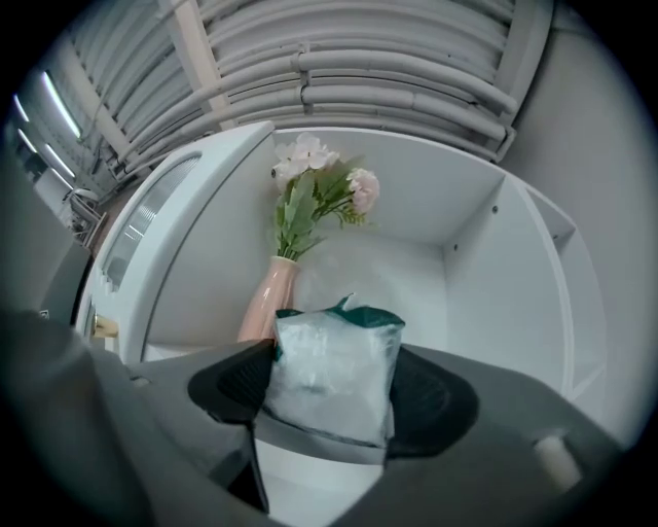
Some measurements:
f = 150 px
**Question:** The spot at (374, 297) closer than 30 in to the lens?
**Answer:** yes

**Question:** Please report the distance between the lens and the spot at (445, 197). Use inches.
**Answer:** The camera is 9.7 in from the spot at (445, 197).

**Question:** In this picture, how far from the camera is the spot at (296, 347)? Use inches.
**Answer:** Roughly 2.9 in.

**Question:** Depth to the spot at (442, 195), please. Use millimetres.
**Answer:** Close to 245 mm.

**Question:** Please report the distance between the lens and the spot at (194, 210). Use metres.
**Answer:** That's 0.119 m.

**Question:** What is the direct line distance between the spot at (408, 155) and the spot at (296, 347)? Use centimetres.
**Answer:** Straight line: 28.8 cm.

